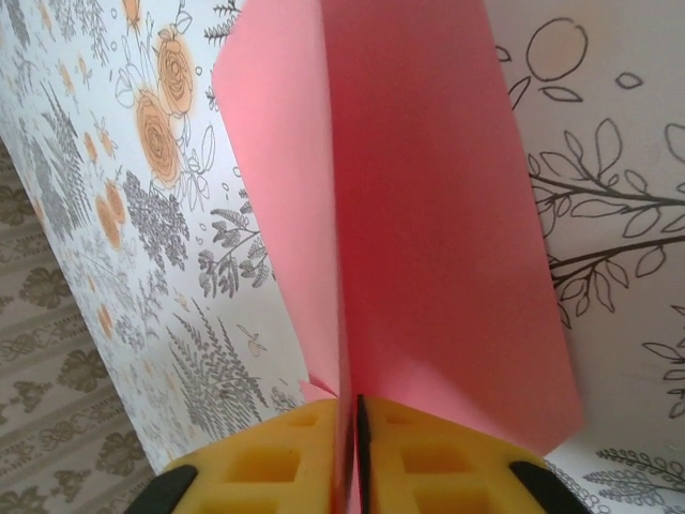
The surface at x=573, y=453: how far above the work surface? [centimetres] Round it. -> 0 centimetres
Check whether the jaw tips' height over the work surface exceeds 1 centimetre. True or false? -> True
